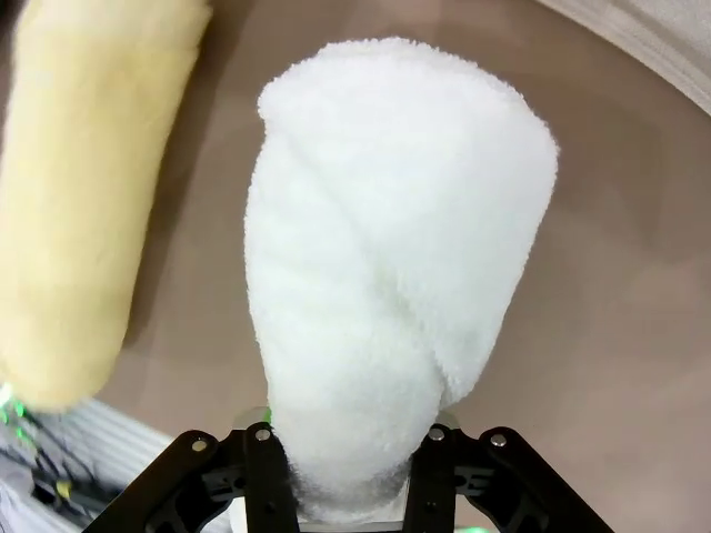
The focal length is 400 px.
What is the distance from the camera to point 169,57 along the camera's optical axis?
120 millimetres

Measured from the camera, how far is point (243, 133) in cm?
16.8

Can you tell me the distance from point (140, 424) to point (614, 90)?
0.350 meters

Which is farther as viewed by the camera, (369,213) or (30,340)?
(30,340)

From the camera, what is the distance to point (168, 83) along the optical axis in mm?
129

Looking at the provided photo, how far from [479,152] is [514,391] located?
0.169 m

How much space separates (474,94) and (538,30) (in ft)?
0.334

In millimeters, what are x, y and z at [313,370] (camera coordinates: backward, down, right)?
(-94, 23, -10)

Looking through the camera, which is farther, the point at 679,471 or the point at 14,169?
the point at 679,471

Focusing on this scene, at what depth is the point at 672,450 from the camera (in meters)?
0.222

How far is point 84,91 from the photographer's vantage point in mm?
103

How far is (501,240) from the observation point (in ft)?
0.287

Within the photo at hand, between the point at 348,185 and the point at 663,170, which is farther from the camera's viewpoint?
the point at 663,170

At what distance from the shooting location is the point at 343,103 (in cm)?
8.0

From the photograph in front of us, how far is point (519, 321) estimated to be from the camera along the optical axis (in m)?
0.191

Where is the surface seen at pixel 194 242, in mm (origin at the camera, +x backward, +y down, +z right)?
(-191, -16, -80)

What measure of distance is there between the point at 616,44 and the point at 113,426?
396mm
